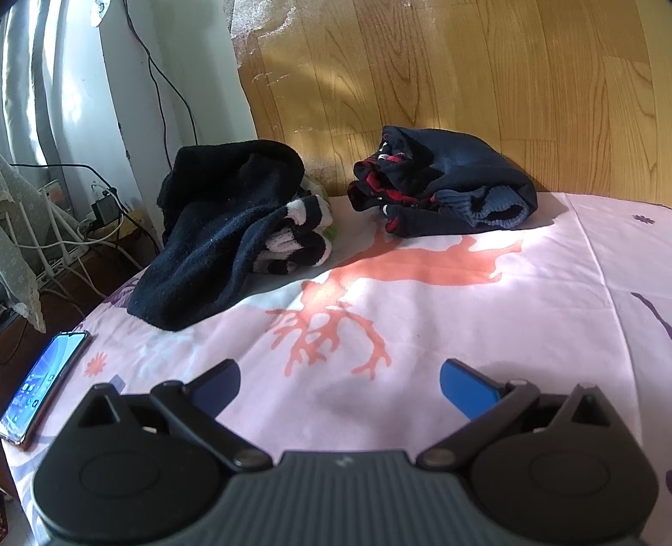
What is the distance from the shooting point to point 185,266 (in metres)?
0.176

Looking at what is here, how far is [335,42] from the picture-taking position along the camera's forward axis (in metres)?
0.319

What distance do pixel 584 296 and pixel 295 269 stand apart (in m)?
0.191

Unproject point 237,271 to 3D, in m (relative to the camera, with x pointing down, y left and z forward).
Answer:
(-0.001, 0.056, 0.176)

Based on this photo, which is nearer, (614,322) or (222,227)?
(614,322)

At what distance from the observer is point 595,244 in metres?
0.192

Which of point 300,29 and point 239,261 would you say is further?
point 300,29

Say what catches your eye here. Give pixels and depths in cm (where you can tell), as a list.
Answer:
- lit phone [41,388]
- pink printed bed sheet [486,319]: 15.1 cm
- power strip [73,256]: 37.5 cm
- wooden board [465,58]: 28.1 cm

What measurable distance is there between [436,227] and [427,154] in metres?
0.096

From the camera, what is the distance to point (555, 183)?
31.4cm

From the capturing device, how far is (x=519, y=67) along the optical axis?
260 millimetres

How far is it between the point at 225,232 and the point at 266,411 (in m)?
0.106

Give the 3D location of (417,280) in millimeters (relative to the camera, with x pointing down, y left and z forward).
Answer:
(5, -49, 189)

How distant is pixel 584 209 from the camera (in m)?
0.254

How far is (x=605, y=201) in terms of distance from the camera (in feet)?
0.880

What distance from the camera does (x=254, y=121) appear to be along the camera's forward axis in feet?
1.333

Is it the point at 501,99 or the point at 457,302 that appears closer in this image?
the point at 457,302

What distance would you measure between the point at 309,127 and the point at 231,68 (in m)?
0.156
